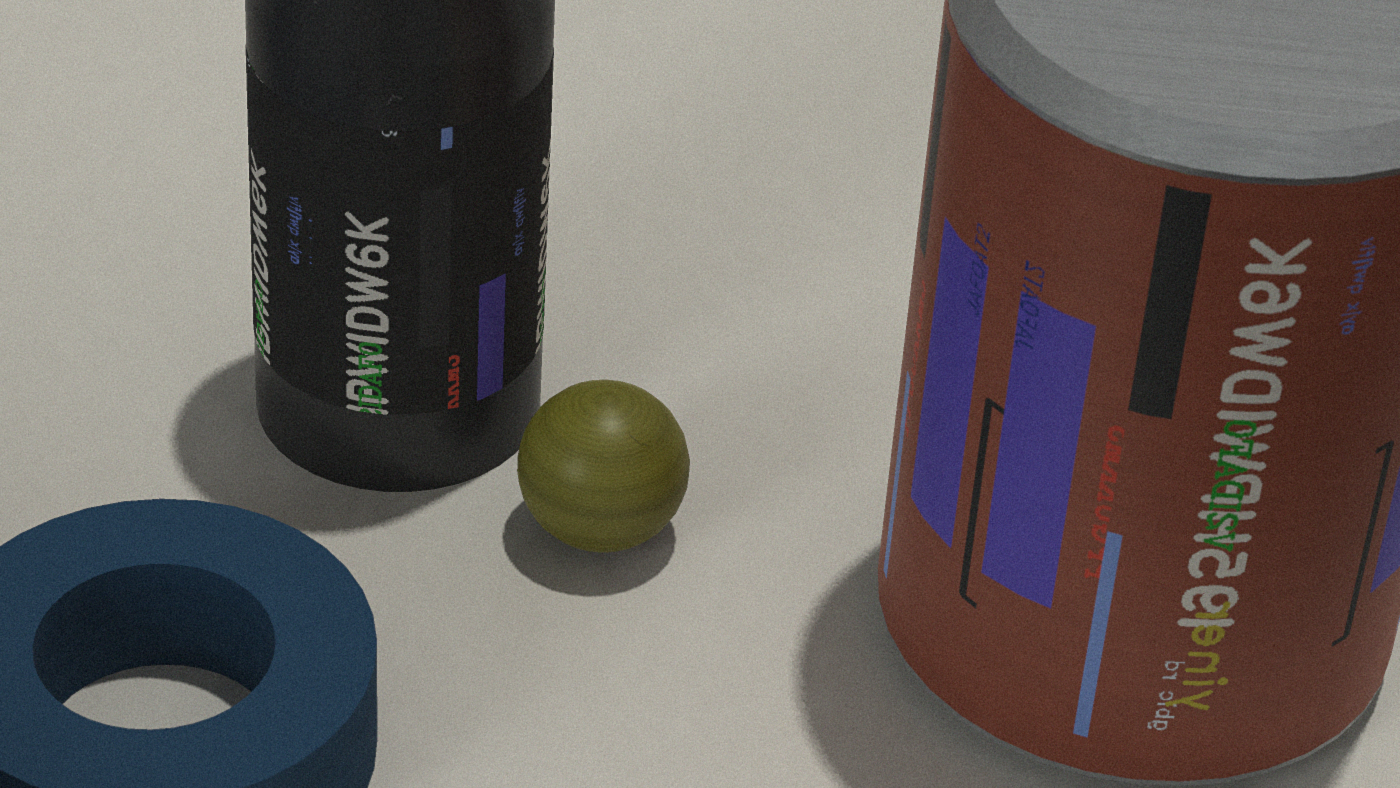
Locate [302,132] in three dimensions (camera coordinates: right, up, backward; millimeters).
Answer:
(-55, 36, -501)

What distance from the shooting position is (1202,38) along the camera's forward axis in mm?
444

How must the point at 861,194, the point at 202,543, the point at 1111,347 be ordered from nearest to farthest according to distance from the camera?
the point at 1111,347 < the point at 202,543 < the point at 861,194

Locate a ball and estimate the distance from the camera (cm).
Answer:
[603, 465], 51.3 cm

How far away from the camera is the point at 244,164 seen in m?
0.599

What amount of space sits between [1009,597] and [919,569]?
19 millimetres

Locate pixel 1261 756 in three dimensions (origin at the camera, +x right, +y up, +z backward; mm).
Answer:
(76, -49, -493)

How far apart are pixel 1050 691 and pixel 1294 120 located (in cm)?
9.4

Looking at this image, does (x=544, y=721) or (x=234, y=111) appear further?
(x=234, y=111)

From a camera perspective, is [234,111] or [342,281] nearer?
[342,281]

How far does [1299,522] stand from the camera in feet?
1.527

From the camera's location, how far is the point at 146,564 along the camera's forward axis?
0.494m

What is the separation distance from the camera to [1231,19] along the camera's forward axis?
0.447 meters

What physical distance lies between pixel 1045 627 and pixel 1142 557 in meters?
0.020

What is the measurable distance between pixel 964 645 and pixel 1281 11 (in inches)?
3.91

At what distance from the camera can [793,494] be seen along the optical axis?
54.2 cm

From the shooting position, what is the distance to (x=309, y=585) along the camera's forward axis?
0.492 metres

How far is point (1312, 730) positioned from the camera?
495 millimetres
